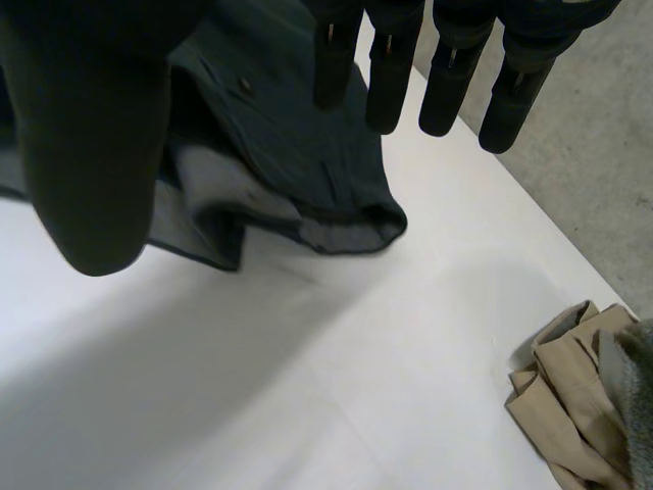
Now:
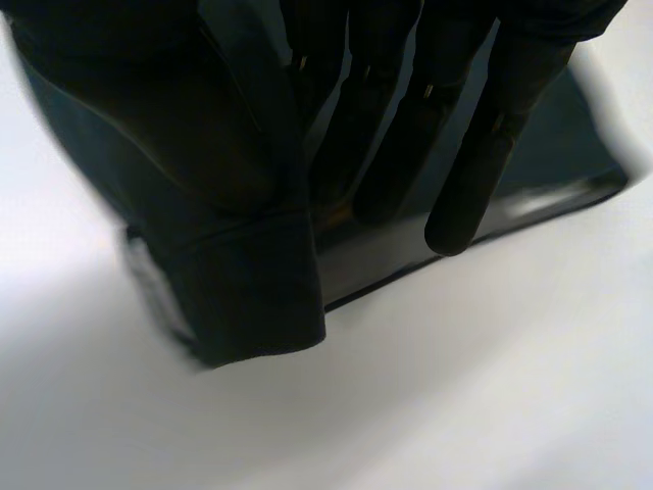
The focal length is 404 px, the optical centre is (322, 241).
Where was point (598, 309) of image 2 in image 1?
[416, 327]
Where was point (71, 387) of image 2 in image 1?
out of view
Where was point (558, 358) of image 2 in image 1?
[392, 383]
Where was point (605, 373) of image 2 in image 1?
[433, 382]
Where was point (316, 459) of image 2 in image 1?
out of view
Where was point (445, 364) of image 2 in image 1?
[287, 427]
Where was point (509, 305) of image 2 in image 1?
[339, 347]
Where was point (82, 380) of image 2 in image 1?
out of view
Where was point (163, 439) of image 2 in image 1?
out of view
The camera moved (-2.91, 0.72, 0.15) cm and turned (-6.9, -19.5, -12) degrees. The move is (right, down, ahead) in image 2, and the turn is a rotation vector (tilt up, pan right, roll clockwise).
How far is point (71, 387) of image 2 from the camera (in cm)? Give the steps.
Match in image 1: out of view, so can't triangulate
Depth by eye ≈ 16.0 cm
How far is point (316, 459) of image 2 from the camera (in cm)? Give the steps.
Match in image 1: out of view, so can't triangulate
Depth by eye ≈ 18.6 cm
